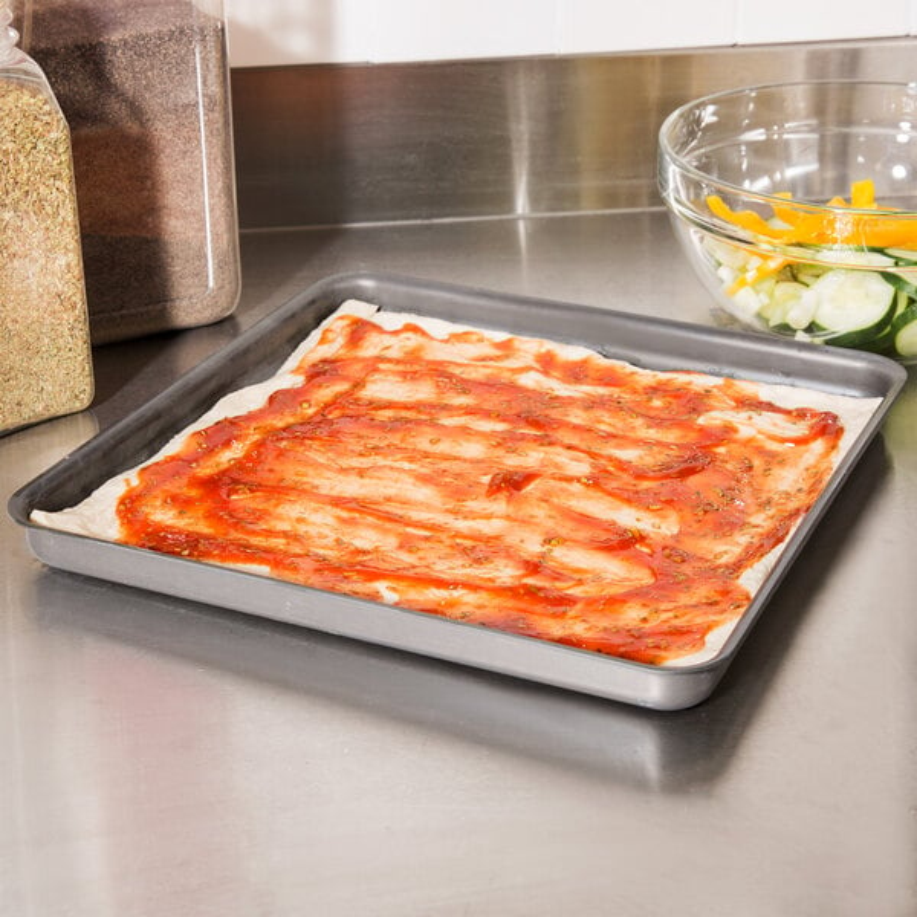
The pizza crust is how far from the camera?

1.29m

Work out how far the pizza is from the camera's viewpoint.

1.19m

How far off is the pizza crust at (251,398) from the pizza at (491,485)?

0.17m

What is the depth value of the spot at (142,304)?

1.38m

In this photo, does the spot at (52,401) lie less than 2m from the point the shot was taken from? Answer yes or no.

yes

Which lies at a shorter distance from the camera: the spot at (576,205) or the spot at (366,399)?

the spot at (366,399)

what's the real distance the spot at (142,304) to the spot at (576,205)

0.35m

